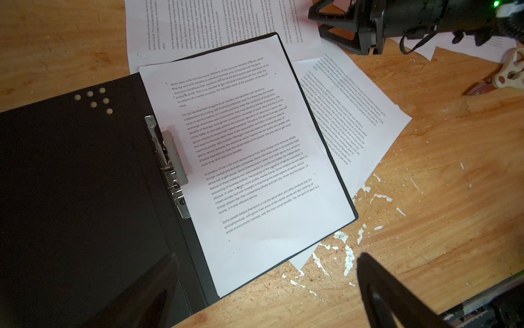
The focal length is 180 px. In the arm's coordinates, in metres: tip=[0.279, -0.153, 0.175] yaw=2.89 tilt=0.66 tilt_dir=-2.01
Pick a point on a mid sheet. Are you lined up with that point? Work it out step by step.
Mid sheet: at (268, 199)
Spot straight below the gripper: (246, 221)
Gap right in the image: about 0.031 m
Gap up in the image: about 0.027 m
Image right, in the arm's axes = (cos(yaw), sin(yaw)) = (cos(2.89), sin(2.89)) = (-0.969, 0.249)
Image up, in the arm's axes = (-sin(yaw), cos(yaw)) = (-0.249, -0.969)
Move = gap right * image right + gap up * image up = 0.031 * (-0.969, 0.249) + 0.027 * (-0.249, -0.969) = (-0.037, -0.018) m
New position = tip + move = (0.279, -0.153) + (-0.037, -0.018) = (0.242, -0.171) m
Distance to move = sqrt((-0.037)^2 + (-0.018)^2) = 0.041 m
Lined up (within 0.02 m)? 0.041 >= 0.02, so no
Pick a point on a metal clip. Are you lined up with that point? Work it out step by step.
Metal clip: at (175, 176)
Spot straight below the gripper: (246, 221)
Gap right in the image: about -0.095 m
Gap up in the image: about 0.056 m
Image right, in the arm's axes = (cos(yaw), sin(yaw)) = (cos(2.89), sin(2.89)) = (-0.969, 0.249)
Image up, in the arm's axes = (-sin(yaw), cos(yaw)) = (-0.249, -0.969)
Move = gap right * image right + gap up * image up = -0.095 * (-0.969, 0.249) + 0.056 * (-0.249, -0.969) = (0.078, -0.078) m
New position = tip + move = (0.279, -0.153) + (0.078, -0.078) = (0.357, -0.231) m
Distance to move = sqrt(0.078^2 + (-0.078)^2) = 0.110 m
Lined up (within 0.02 m)? 0.110 >= 0.02, so no
